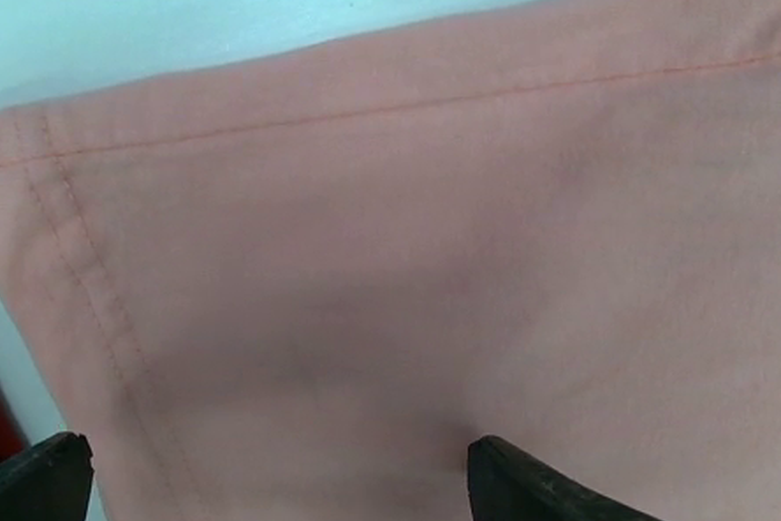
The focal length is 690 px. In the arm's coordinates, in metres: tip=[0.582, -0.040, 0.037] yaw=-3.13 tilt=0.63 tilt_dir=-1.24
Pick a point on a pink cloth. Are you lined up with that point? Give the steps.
Pink cloth: pixel (558, 226)
Spot straight below the gripper: (291, 416)
Error right in the picture: about 0.056 m
Error up in the picture: about 0.044 m
Picture right, in the arm's axes = (cos(yaw), sin(yaw)) = (cos(-3.13), sin(-3.13)) = (-1.000, -0.012)
Picture up, in the arm's axes = (-sin(yaw), cos(yaw)) = (0.012, -1.000)
Move = error right * picture right + error up * picture up = 0.056 * (-1.000, -0.012) + 0.044 * (0.012, -1.000) = (-0.055, -0.045) m
Target = tip + move = (0.582, -0.040) + (-0.055, -0.045) = (0.527, -0.085) m
Length of the move = sqrt((-0.055)^2 + (-0.045)^2) = 0.071 m
Lined up (within 0.02 m)? 0.071 >= 0.02, so no
